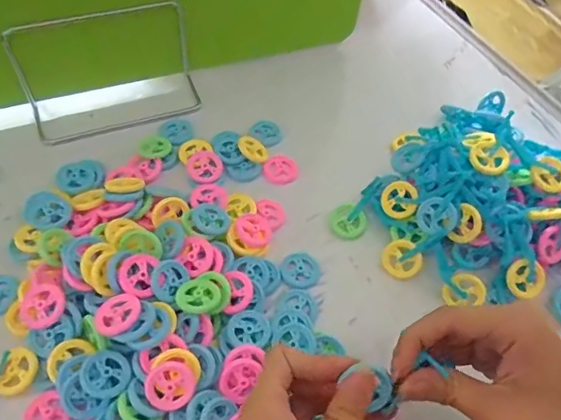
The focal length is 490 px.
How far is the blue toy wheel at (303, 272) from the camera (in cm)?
37.8
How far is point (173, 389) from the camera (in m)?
0.301
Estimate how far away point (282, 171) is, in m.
0.434
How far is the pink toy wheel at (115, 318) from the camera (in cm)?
31.4
